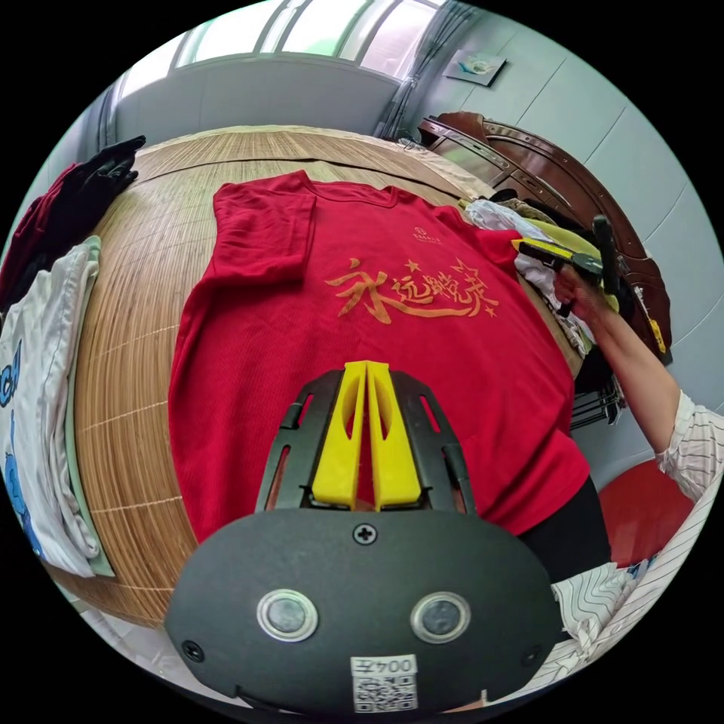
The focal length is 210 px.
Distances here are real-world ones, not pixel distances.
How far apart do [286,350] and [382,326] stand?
9.8cm

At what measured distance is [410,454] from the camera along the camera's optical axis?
0.242ft

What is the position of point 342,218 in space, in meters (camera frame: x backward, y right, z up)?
(-0.282, -0.035, 0.232)

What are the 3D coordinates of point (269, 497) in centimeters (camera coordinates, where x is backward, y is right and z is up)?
(-6.0, -3.2, -4.3)

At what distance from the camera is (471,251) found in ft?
1.282

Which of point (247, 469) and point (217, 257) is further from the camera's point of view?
point (217, 257)

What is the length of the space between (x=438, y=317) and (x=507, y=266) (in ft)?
1.094

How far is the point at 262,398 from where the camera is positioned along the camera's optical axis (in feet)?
0.479

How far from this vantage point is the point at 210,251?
0.605 feet

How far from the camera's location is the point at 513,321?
315 mm

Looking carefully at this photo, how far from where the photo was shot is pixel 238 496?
0.109m

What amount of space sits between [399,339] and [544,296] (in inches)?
22.00

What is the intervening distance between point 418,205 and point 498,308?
1.011ft

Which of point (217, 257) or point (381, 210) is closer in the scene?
point (217, 257)

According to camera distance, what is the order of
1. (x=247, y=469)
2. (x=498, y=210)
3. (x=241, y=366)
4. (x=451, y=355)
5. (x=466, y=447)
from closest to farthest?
(x=247, y=469), (x=241, y=366), (x=466, y=447), (x=451, y=355), (x=498, y=210)

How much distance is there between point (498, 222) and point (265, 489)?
72.3 centimetres

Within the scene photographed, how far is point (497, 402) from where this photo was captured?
212mm

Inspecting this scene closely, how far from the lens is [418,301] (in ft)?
0.806

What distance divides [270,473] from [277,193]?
15.20 inches

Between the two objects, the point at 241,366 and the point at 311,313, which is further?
the point at 311,313

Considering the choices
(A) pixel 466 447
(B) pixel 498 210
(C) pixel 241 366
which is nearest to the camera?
(C) pixel 241 366

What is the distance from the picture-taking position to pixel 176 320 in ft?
0.473

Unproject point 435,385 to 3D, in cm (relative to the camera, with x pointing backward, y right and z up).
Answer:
(-20.1, 6.9, -1.6)
